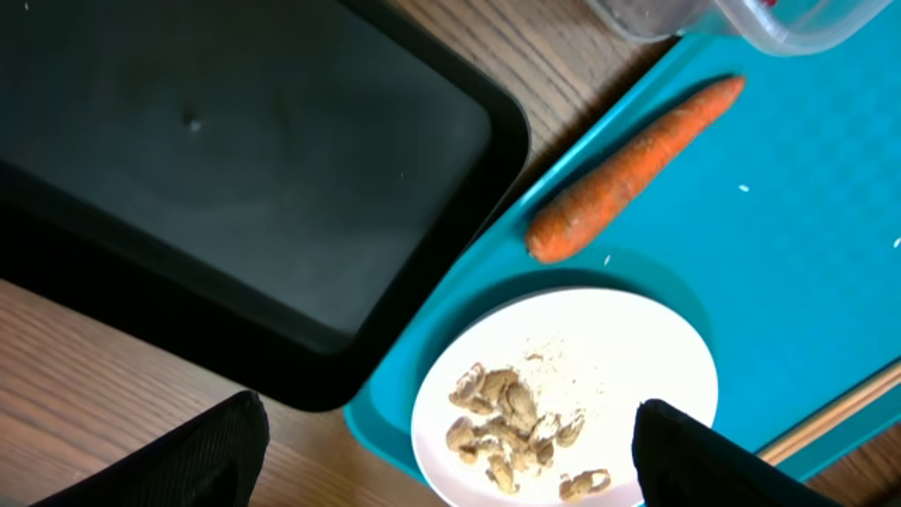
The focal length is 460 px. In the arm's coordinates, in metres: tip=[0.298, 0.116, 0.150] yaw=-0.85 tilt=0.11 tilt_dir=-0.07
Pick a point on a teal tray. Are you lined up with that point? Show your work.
Teal tray: at (767, 259)
Spot straight below the gripper: (426, 210)
Offset right in the picture: about 0.197 m
Offset up in the picture: about -0.030 m
Picture right, in the arm's axes = (cos(yaw), sin(yaw)) = (cos(-0.85), sin(-0.85)) = (0.660, -0.751)
Picture up, in the arm's axes = (-sin(yaw), cos(yaw)) = (0.751, 0.660)
Move = offset right * picture right + offset up * picture up = 0.197 * (0.660, -0.751) + (-0.030) * (0.751, 0.660) = (0.107, -0.168) m
Target = tip + move = (0.298, 0.116) + (0.107, -0.168) = (0.405, -0.052) m
Length of the move = sqrt(0.107^2 + (-0.168)^2) = 0.199 m
Lined up (within 0.02 m)? 0.199 >= 0.02, so no
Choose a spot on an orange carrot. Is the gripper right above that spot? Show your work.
Orange carrot: at (570, 220)
Spot straight below the gripper: (426, 210)
Offset right in the picture: about 0.067 m
Offset up in the picture: about 0.002 m
Picture right, in the arm's axes = (cos(yaw), sin(yaw)) = (cos(-0.85), sin(-0.85)) = (0.660, -0.751)
Picture up, in the arm's axes = (-sin(yaw), cos(yaw)) = (0.751, 0.660)
Move = offset right * picture right + offset up * picture up = 0.067 * (0.660, -0.751) + 0.002 * (0.751, 0.660) = (0.046, -0.049) m
Target = tip + move = (0.298, 0.116) + (0.046, -0.049) = (0.344, 0.067) m
Length of the move = sqrt(0.046^2 + (-0.049)^2) = 0.067 m
Lined up (within 0.02 m)? 0.067 >= 0.02, so no
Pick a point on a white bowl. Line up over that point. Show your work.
White bowl: at (637, 352)
Spot straight below the gripper: (426, 210)
Offset right in the picture: about 0.125 m
Offset up in the picture: about -0.088 m
Picture right, in the arm's axes = (cos(yaw), sin(yaw)) = (cos(-0.85), sin(-0.85)) = (0.660, -0.751)
Picture up, in the arm's axes = (-sin(yaw), cos(yaw)) = (0.751, 0.660)
Move = offset right * picture right + offset up * picture up = 0.125 * (0.660, -0.751) + (-0.088) * (0.751, 0.660) = (0.016, -0.152) m
Target = tip + move = (0.298, 0.116) + (0.016, -0.152) = (0.314, -0.036) m
Length of the move = sqrt(0.016^2 + (-0.152)^2) = 0.153 m
Lined up to begin with (within 0.02 m)? 0.153 >= 0.02, so no
